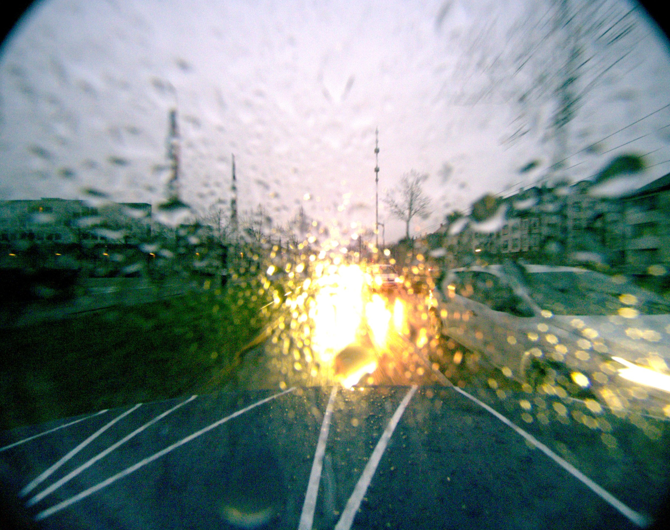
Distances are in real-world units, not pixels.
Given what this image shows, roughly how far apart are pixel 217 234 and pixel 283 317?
126 ft

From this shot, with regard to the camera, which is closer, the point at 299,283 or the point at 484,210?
the point at 299,283

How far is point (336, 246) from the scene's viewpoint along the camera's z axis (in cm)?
1532

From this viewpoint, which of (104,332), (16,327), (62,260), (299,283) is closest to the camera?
(104,332)

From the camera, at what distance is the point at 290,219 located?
34.8 m

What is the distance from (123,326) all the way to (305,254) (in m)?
33.4

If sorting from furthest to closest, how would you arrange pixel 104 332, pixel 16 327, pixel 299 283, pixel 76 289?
pixel 299 283 → pixel 76 289 → pixel 16 327 → pixel 104 332

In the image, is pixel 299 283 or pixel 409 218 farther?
pixel 299 283

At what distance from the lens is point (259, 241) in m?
39.5

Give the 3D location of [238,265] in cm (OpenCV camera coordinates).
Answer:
(-2012, -51, 4851)

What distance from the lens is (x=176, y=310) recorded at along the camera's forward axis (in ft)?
27.6

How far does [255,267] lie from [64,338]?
1757 inches

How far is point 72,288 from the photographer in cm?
1119

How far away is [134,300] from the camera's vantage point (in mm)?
11415

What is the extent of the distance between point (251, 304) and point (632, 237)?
46.1 metres

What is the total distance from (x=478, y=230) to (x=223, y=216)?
61191 millimetres

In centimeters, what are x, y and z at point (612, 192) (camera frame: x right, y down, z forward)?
(5745, -1553, 4892)

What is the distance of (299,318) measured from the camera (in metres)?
7.73

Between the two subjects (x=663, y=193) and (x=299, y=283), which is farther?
(x=663, y=193)

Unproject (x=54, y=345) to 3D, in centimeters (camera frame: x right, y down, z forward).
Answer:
(-555, 154, 464)

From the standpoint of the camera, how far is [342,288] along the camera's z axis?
16484 mm

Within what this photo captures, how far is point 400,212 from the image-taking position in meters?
19.6

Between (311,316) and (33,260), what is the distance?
60.2 metres
